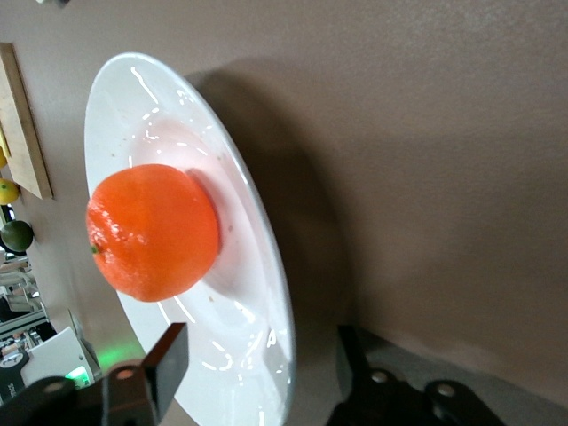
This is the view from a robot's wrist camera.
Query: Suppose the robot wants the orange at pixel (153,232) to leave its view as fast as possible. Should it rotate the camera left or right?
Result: Right
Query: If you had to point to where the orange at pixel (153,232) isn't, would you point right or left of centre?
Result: Right
